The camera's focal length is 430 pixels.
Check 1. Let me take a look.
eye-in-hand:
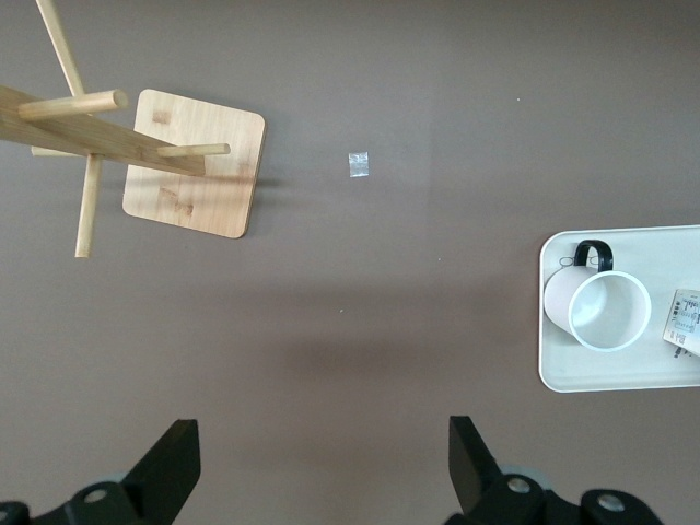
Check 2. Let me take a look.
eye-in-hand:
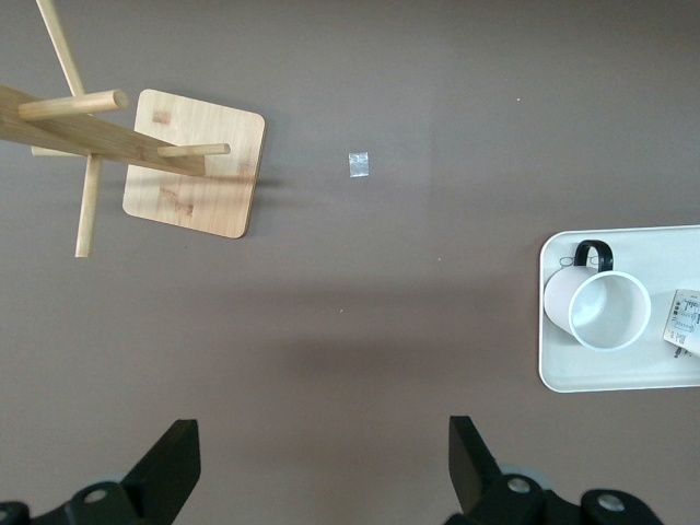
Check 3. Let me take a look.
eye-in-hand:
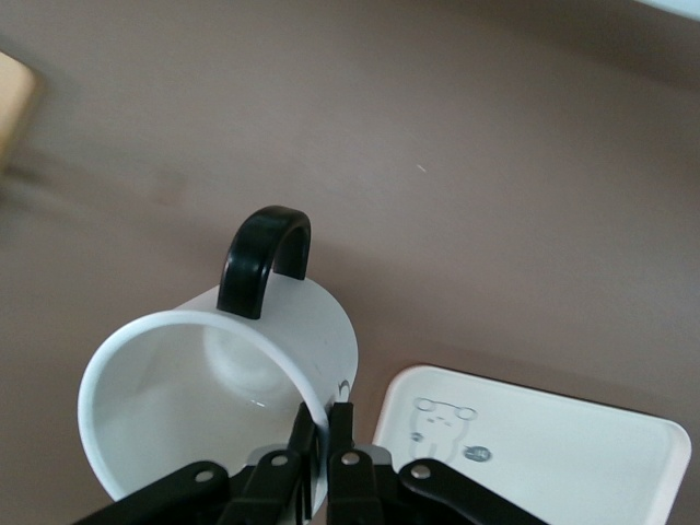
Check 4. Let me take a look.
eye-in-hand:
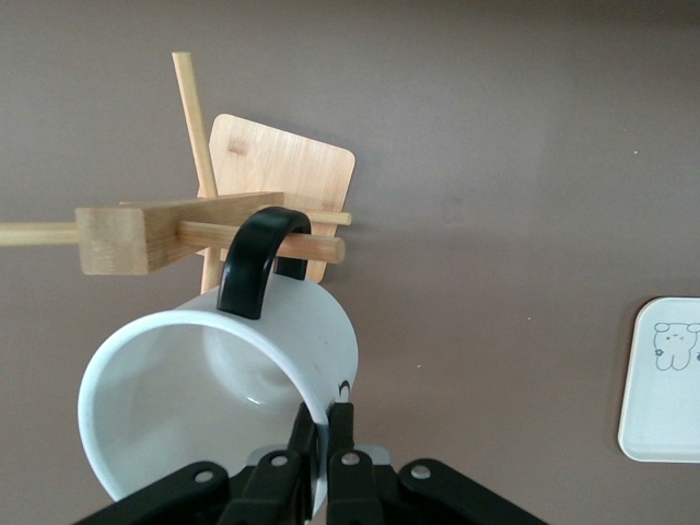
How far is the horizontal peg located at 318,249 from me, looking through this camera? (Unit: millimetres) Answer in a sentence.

From the viewpoint of this photo, the horizontal peg located at 318,249 is 161 mm away.

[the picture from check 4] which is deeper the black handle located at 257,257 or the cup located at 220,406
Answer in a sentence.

Seen from the camera, of the black handle located at 257,257 and the cup located at 220,406 the further one is the cup.

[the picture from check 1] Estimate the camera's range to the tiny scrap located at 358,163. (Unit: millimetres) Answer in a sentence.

The range from the camera to the tiny scrap located at 358,163 is 539 mm.

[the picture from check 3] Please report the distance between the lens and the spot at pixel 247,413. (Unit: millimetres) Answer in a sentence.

Measured from the camera, the spot at pixel 247,413 is 229 mm away.

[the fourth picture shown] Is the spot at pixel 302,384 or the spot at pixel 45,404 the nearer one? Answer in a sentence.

Of the spot at pixel 302,384 and the spot at pixel 45,404, the camera is closer to the spot at pixel 302,384.

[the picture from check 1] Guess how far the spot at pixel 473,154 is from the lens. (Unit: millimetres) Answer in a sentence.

By my estimate, the spot at pixel 473,154 is 537 mm from the camera.

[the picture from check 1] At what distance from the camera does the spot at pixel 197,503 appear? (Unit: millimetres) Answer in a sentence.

The spot at pixel 197,503 has a depth from the camera of 601 mm.

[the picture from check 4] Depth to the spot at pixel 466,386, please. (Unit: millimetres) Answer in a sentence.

The depth at the spot at pixel 466,386 is 528 mm.

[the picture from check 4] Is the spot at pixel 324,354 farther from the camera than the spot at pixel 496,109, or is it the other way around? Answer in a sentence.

As for the spot at pixel 324,354 and the spot at pixel 496,109, the farther away is the spot at pixel 496,109.

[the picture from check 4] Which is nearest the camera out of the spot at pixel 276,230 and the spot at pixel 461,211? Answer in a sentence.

Depth-wise, of the spot at pixel 276,230 and the spot at pixel 461,211, the nearer is the spot at pixel 276,230.

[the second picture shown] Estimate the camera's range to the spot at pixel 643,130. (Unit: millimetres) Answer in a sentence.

The distance from the camera to the spot at pixel 643,130 is 532 mm.

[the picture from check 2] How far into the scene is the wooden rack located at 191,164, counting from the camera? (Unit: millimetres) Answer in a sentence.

The camera is separated from the wooden rack located at 191,164 by 493 mm.

